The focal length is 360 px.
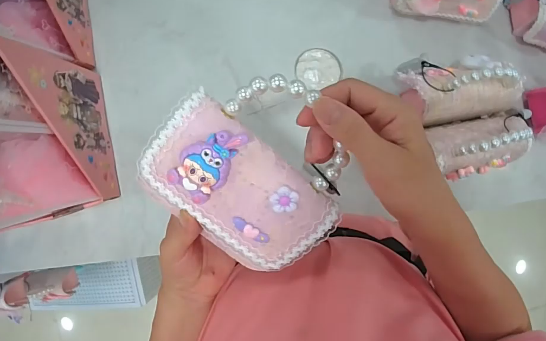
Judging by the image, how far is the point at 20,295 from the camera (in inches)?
25.07

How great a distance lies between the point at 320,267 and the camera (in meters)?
0.317

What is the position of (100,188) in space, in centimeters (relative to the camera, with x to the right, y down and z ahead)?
(-22.5, 1.8, 43.8)

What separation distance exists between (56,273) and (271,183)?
812 millimetres

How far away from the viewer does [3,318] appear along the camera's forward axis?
152.5 cm

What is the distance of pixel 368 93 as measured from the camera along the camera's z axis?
243 millimetres

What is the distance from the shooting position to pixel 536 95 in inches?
16.85

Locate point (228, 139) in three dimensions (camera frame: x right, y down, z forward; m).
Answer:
(-0.030, -0.021, 0.244)

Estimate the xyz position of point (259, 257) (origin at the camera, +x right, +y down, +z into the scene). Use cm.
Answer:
(-1.1, 7.0, 29.0)

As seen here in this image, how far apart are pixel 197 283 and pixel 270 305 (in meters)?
0.084

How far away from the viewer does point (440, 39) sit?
0.473 metres

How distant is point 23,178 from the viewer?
0.308 meters

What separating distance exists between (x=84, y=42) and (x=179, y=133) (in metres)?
0.353

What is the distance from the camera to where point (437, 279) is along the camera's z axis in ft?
0.990

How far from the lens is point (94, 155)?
0.436 m
